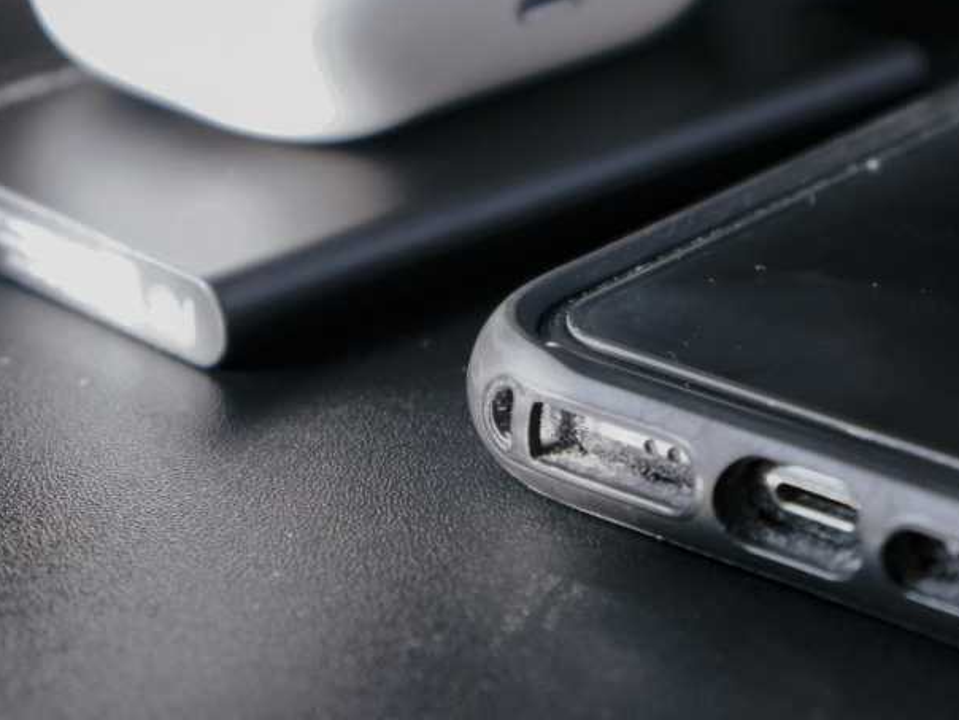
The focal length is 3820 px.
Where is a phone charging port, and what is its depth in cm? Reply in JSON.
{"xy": [793, 515], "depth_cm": 28.3}
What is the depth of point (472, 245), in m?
0.330
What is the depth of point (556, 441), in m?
0.295
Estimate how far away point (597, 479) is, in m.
0.290
